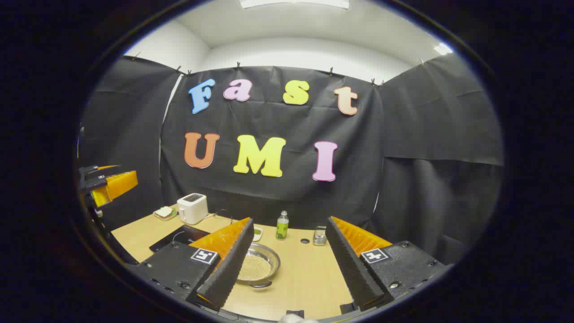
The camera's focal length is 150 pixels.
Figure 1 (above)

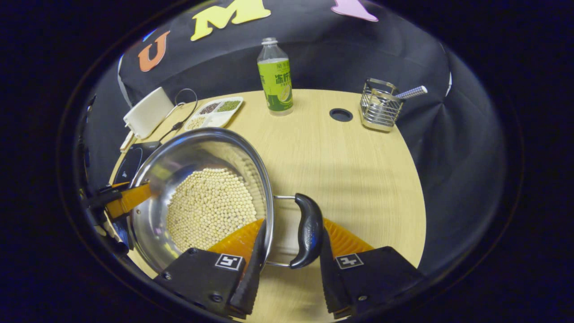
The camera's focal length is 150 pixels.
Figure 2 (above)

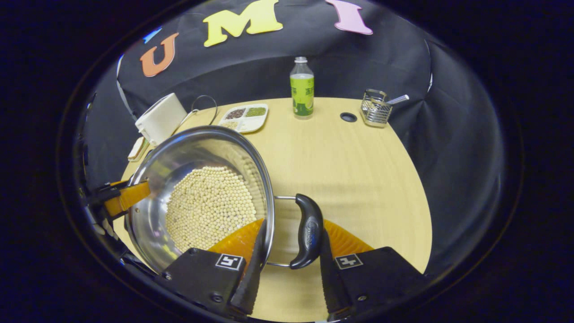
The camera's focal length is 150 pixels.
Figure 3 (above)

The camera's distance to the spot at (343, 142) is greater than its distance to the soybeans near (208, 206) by 16.2 centimeters.
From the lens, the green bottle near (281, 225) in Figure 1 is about 71.1 centimeters away.
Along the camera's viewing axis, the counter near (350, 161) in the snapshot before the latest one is 23.6 centimeters out.
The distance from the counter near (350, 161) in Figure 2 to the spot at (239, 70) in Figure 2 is 54.9 centimeters.
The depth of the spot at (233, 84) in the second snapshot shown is 48.1 centimeters.
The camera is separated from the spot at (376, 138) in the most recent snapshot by 35.6 centimeters.
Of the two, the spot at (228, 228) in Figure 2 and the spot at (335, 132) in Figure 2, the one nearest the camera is the spot at (228, 228) in Figure 2.
